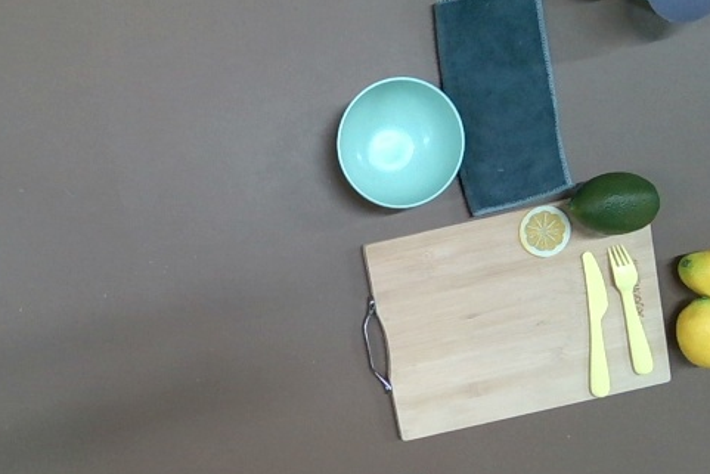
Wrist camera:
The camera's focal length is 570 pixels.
* **d(the blue bowl at (400,141), the wooden cutting board at (484,321)):** 22.7 centimeters
* **the blue bowl width, estimated:** 13.3 centimeters
* **range to the wooden cutting board:** 65.5 centimeters
* **distance from camera to the blue bowl:** 62.9 centimeters
